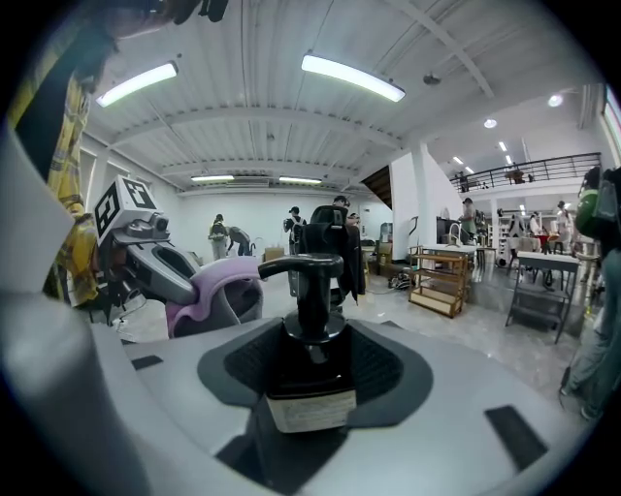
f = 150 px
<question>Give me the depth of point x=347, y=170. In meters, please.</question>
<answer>3.88 meters.</answer>
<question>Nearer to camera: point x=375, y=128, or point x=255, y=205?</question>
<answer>Point x=375, y=128.</answer>
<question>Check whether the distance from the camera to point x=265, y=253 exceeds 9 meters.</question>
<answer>No.</answer>
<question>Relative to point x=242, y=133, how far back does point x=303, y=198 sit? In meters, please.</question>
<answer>2.71 meters.</answer>
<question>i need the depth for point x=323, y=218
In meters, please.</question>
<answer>1.09 meters.</answer>
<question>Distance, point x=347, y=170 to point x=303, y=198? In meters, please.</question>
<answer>1.76 meters.</answer>
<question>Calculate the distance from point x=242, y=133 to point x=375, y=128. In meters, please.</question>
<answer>2.48 meters.</answer>
